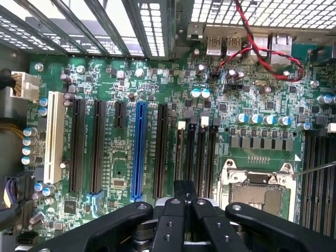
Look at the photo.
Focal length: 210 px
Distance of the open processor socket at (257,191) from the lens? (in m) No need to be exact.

The open processor socket at (257,191) sits about 0.20 m away.

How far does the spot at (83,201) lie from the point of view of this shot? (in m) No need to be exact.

The camera is 0.20 m from the spot at (83,201).

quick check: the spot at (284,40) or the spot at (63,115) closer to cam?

The spot at (284,40) is closer to the camera.

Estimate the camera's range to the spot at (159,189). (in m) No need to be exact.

Its depth is about 0.20 m.

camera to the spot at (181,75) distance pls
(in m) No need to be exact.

I'd estimate 0.20 m.

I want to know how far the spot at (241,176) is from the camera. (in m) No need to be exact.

Somewhere near 0.20 m.

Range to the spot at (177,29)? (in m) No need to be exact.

The spot at (177,29) sits about 0.18 m away.

